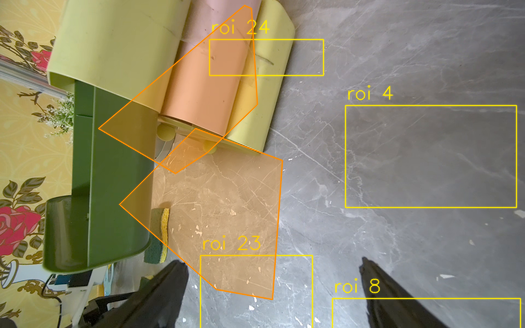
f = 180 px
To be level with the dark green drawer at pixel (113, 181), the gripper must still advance 6.4 cm.
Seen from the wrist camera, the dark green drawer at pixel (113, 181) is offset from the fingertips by 12.7 cm to the left.
